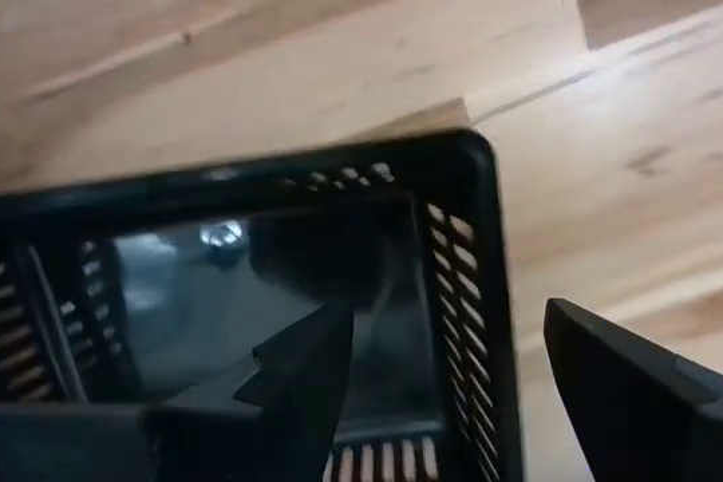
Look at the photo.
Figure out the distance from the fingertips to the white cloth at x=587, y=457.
can't see any white cloth

aligned with the black basket at x=253, y=308 within 3cm? Reply YES or NO.
NO

